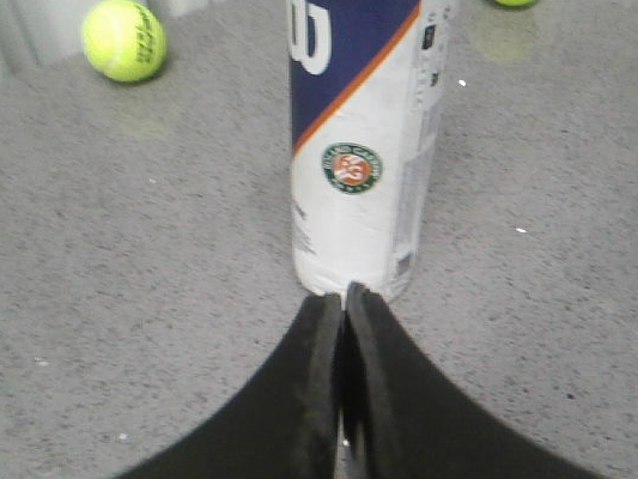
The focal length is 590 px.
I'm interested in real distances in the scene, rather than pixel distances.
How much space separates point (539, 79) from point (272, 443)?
19.68 inches

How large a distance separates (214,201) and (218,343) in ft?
0.372

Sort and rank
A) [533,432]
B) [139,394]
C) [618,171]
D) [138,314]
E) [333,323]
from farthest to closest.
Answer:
1. [618,171]
2. [138,314]
3. [139,394]
4. [533,432]
5. [333,323]

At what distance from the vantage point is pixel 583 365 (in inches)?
12.78

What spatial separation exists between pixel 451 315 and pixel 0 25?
44.9 centimetres

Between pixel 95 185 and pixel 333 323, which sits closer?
pixel 333 323

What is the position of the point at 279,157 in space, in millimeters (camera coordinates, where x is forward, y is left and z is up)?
(445, 30, 63)

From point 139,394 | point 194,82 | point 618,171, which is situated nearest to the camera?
point 139,394

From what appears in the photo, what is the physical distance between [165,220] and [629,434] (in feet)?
0.992

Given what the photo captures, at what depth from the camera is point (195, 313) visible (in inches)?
14.07

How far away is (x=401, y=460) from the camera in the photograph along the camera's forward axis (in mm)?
65

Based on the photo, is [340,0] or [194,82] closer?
[340,0]

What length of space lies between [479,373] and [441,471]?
27.6 centimetres

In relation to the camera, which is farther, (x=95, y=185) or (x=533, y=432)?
(x=95, y=185)

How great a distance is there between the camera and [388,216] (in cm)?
28.6

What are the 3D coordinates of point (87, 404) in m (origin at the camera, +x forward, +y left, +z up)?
(0.324, 0.121, -0.086)

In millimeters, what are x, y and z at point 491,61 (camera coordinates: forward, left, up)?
(518, -156, 161)

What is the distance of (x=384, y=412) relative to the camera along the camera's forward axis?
0.248 ft

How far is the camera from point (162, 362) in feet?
1.107

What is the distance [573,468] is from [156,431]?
0.282m

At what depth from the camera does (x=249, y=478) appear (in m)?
0.061

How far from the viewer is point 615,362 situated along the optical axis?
1.065 ft

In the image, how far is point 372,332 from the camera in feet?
0.329
